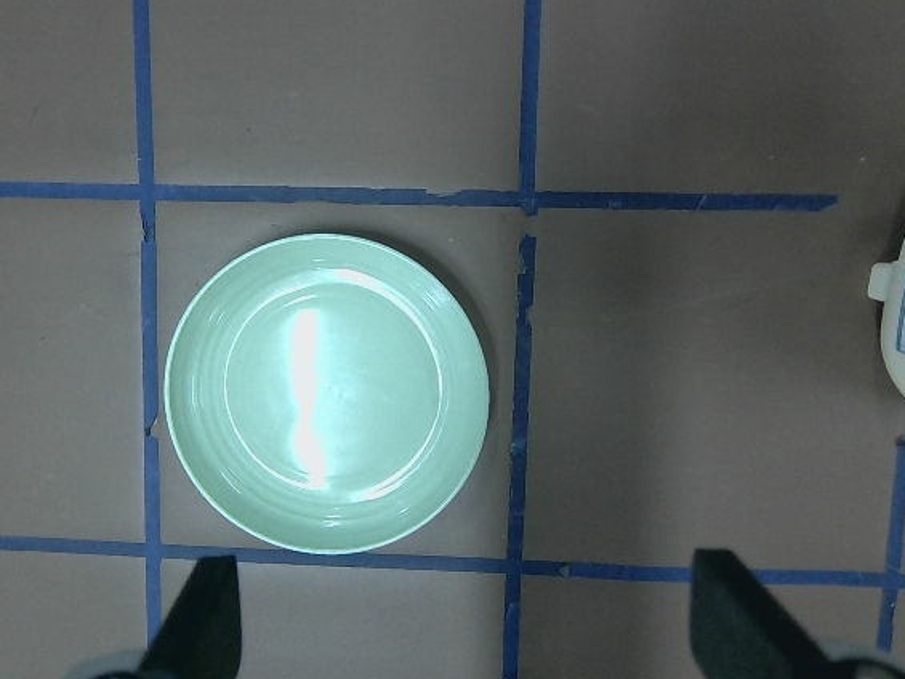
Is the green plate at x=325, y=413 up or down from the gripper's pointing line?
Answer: down
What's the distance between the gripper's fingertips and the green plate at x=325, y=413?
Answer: 32.9 cm
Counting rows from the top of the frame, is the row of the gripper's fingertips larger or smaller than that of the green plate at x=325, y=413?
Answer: larger
